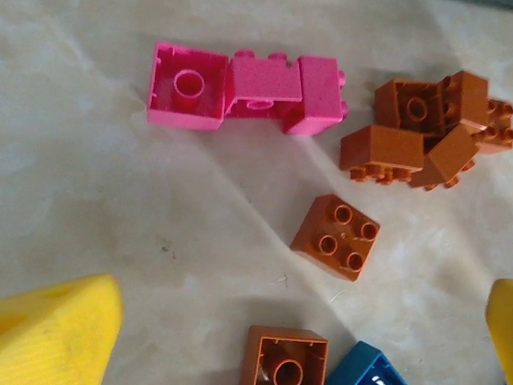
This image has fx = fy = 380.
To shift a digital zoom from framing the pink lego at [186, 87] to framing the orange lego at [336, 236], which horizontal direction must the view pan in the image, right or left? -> right
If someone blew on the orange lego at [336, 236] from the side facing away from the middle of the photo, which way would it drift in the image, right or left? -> left
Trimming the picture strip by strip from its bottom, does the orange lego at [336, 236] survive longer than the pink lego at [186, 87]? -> no
